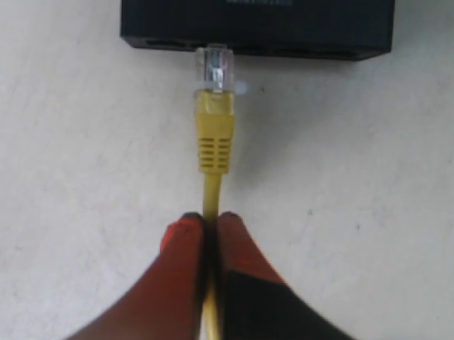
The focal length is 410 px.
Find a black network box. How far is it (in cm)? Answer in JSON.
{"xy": [289, 5], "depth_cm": 11.8}
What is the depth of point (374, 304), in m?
0.151
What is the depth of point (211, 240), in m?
0.105
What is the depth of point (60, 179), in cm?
14.5
